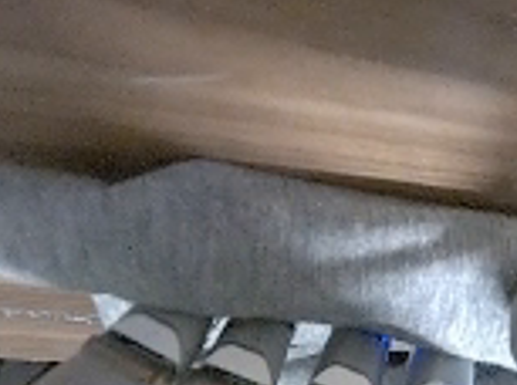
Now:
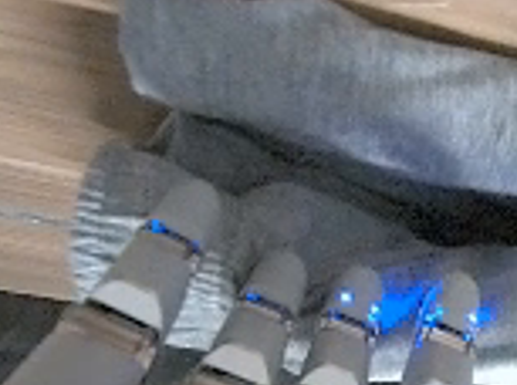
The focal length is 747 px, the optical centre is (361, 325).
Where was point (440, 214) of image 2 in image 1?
hidden
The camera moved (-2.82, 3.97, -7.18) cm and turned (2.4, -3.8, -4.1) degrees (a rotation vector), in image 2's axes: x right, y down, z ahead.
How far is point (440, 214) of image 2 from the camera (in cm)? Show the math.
Same point in image 1: hidden, so can't triangulate
Estimated depth ≈ 21.7 cm
